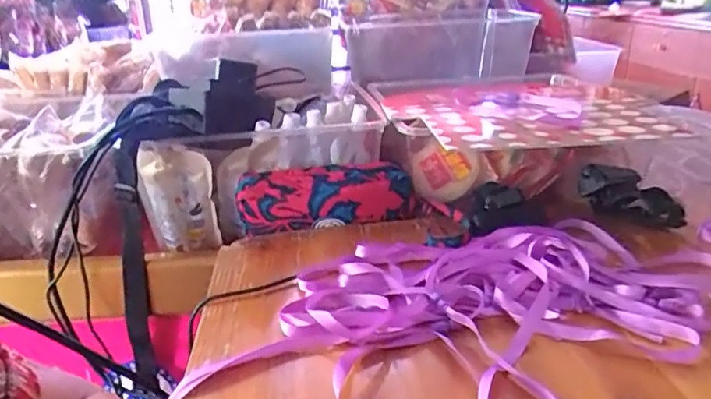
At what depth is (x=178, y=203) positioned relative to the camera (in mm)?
612

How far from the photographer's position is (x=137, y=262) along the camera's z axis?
22.94 inches

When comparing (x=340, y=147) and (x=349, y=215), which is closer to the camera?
(x=349, y=215)

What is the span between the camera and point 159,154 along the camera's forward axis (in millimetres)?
594

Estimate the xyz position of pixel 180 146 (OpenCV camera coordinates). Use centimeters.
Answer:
(-18.8, -5.7, 59.2)

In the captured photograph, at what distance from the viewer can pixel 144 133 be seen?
606 mm

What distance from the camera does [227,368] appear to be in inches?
14.80

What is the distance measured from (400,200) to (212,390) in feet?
0.939

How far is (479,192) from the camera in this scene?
567 mm

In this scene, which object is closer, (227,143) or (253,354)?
(253,354)

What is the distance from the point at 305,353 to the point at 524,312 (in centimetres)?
15.8

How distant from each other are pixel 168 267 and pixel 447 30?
63.9cm

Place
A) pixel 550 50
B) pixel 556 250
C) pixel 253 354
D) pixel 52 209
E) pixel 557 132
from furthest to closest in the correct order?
pixel 550 50 > pixel 52 209 > pixel 557 132 > pixel 556 250 > pixel 253 354

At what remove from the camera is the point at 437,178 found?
2.055 ft

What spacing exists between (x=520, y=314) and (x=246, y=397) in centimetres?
19.7

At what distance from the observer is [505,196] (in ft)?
1.735

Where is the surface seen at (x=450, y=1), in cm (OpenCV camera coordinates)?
(20.3, -42.6, 118.3)

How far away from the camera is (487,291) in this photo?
0.421m

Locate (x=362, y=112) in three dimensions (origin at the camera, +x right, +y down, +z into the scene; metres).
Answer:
(0.008, -0.099, 0.630)

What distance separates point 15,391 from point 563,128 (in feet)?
1.578

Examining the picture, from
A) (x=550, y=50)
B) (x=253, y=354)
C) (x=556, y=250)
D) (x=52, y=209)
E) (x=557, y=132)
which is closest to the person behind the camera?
(x=253, y=354)

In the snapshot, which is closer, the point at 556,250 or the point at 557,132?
the point at 556,250

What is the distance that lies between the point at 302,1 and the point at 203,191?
663mm
